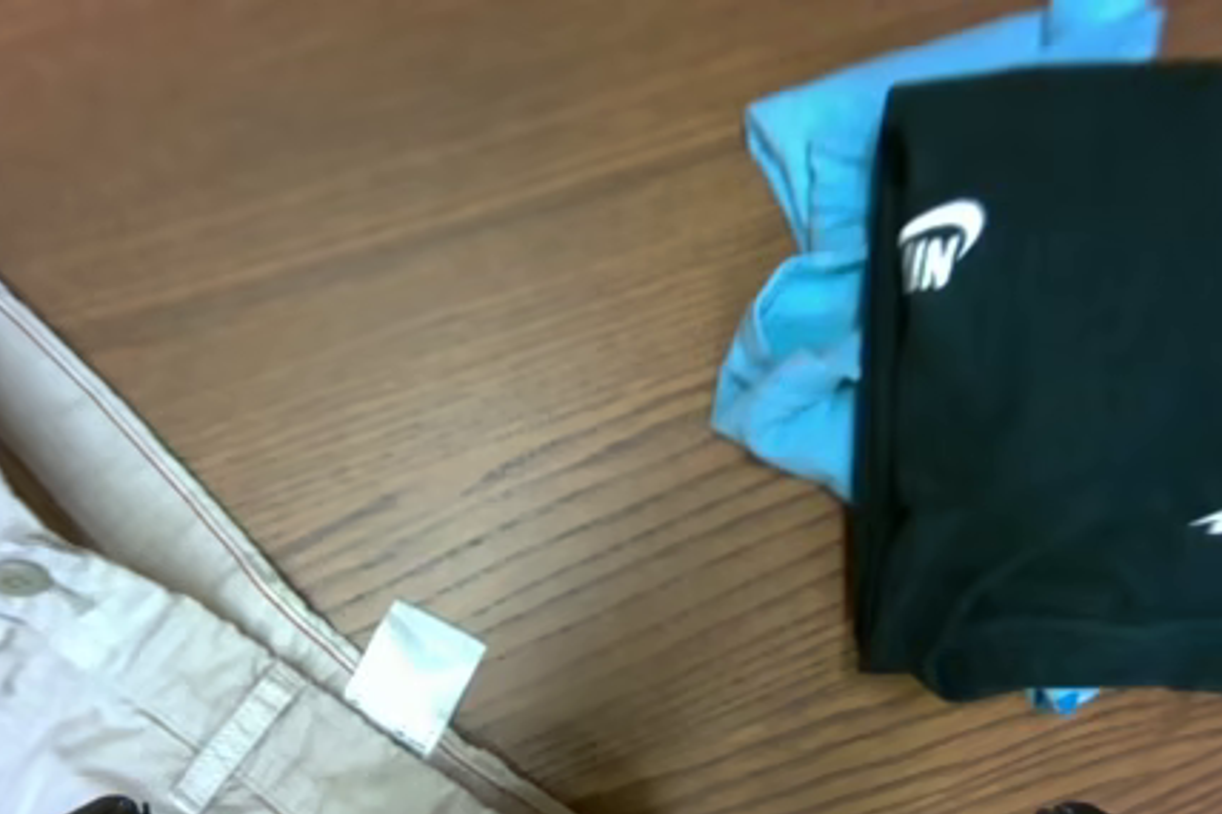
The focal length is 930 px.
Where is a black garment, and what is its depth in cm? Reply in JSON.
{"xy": [1132, 367], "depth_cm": 26.8}
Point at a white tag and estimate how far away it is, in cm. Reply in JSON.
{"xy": [415, 669], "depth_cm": 32.1}
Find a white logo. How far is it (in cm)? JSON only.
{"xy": [943, 232], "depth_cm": 26.8}
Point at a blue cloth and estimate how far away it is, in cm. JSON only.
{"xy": [783, 409], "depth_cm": 31.3}
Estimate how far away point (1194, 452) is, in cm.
26.6
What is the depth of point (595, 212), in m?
0.340
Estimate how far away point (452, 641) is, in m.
0.323
